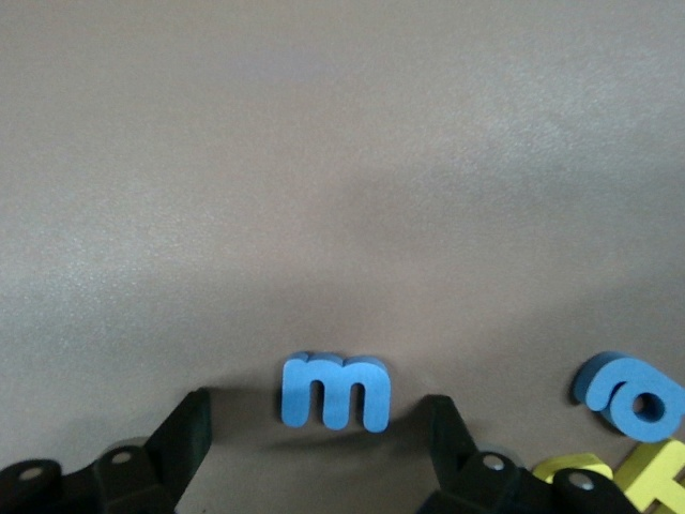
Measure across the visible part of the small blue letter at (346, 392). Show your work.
True size ≈ 3.6 cm
Opposite edges: (282, 388), (389, 395)
Apparent size = √((389 − 282)² + (395 − 388)²) = 107 px
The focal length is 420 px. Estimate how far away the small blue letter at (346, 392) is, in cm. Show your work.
Depth = focal length × true size ÷ apparent size = 420 × 3.6 ÷ 107 = 14.1 cm
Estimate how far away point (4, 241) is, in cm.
14.4
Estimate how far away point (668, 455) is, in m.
0.139
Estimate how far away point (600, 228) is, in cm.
14.2
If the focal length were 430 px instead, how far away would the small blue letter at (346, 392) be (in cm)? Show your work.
Depth = focal length × true size ÷ apparent size = 430 × 3.6 ÷ 107 = 14.5 cm
